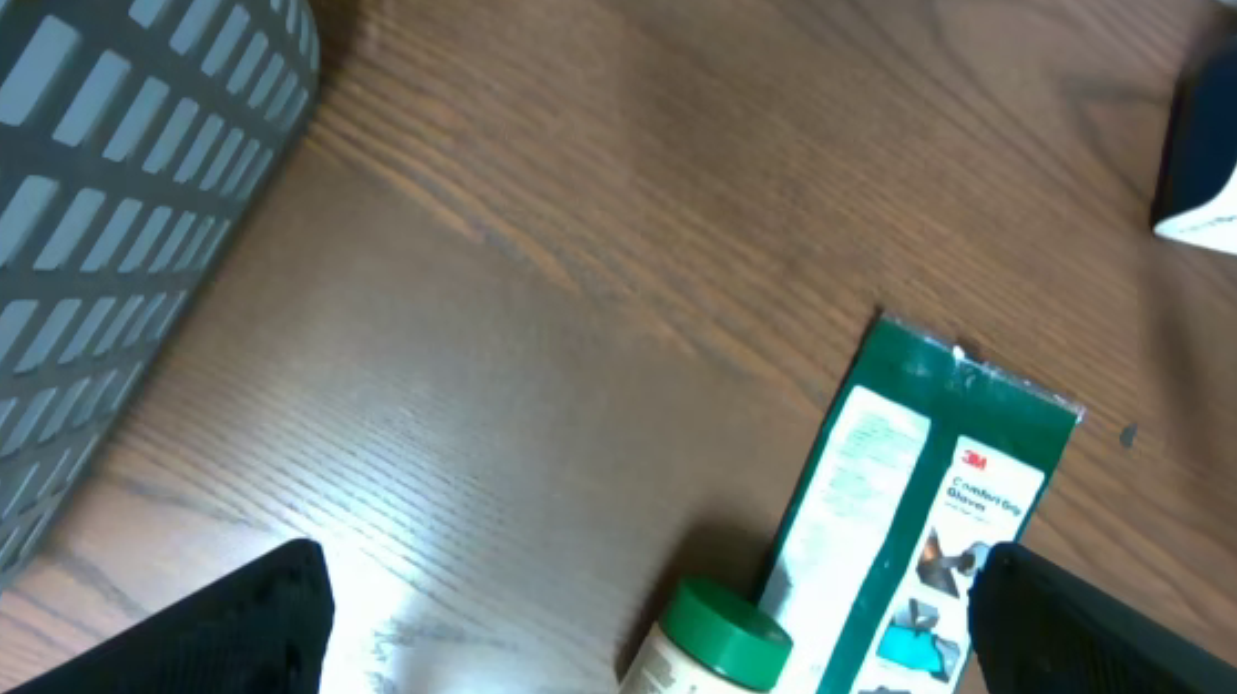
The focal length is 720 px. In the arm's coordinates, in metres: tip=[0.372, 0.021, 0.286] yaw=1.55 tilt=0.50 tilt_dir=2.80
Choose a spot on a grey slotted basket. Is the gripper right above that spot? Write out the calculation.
Grey slotted basket: at (125, 45)
Spot straight below the gripper: (546, 397)
Offset right in the image: about -0.119 m
Offset up in the image: about 0.107 m
Image right, in the arm's axes = (cos(yaw), sin(yaw)) = (cos(1.55), sin(1.55)) = (0.021, 1.000)
Image up, in the arm's axes = (-sin(yaw), cos(yaw)) = (-1.000, 0.021)
Move = offset right * image right + offset up * image up = -0.119 * (0.021, 1.000) + 0.107 * (-1.000, 0.021) = (-0.109, -0.117) m
Goal = tip + move = (0.372, 0.021) + (-0.109, -0.117) = (0.263, -0.096) m
Length of the move = sqrt((-0.109)^2 + (-0.117)^2) = 0.160 m
Lined up (within 0.02 m)? 0.160 >= 0.02, so no
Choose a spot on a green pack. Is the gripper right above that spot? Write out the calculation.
Green pack: at (943, 435)
Spot straight below the gripper: (546, 397)
Offset right in the image: about 0.224 m
Offset up in the image: about -0.020 m
Image right, in the arm's axes = (cos(yaw), sin(yaw)) = (cos(1.55), sin(1.55)) = (0.021, 1.000)
Image up, in the arm's axes = (-sin(yaw), cos(yaw)) = (-1.000, 0.021)
Move = offset right * image right + offset up * image up = 0.224 * (0.021, 1.000) + (-0.020) * (-1.000, 0.021) = (0.025, 0.224) m
Goal = tip + move = (0.372, 0.021) + (0.025, 0.224) = (0.397, 0.245) m
Length of the move = sqrt(0.025^2 + 0.224^2) = 0.225 m
Lined up (within 0.02 m)? 0.225 >= 0.02, so no
